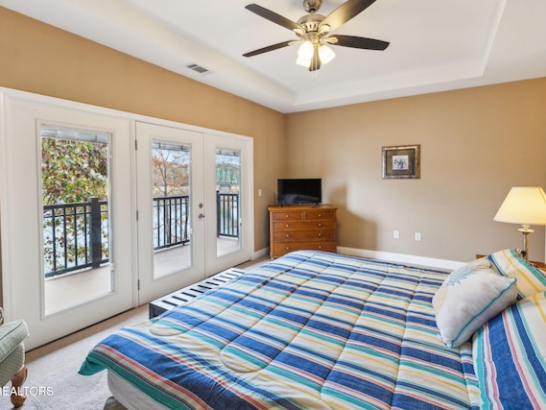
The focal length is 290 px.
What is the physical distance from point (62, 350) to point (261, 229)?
318 centimetres

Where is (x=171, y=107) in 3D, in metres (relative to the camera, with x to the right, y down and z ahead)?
(-1.18, -1.14, 3.39)

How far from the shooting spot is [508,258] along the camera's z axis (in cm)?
175

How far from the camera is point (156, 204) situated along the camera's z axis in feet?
10.9

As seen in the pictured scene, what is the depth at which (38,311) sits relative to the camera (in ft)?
7.71

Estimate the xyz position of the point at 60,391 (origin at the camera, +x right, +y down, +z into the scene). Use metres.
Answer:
(-1.36, 1.19, 1.87)

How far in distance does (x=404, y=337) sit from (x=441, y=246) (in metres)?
3.50

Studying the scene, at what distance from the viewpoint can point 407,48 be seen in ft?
10.6

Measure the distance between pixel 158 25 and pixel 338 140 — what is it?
3.24 metres

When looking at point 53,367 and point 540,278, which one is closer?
point 540,278

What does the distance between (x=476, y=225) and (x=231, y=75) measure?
3.86m

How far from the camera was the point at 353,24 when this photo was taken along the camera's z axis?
9.01ft

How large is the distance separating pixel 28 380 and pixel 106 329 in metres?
0.69

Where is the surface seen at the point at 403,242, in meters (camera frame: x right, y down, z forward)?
(2.05, 0.59, 4.57)

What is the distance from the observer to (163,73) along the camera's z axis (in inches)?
129

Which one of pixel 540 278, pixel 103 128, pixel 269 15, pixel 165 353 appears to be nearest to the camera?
pixel 165 353

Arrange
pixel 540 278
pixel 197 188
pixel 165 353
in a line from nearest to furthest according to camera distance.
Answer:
pixel 165 353
pixel 540 278
pixel 197 188

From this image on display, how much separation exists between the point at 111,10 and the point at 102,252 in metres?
2.11

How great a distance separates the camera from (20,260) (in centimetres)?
225

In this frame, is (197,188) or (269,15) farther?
(197,188)

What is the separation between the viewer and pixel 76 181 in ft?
8.51

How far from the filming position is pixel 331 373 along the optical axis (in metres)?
1.11

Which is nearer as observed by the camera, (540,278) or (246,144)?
(540,278)
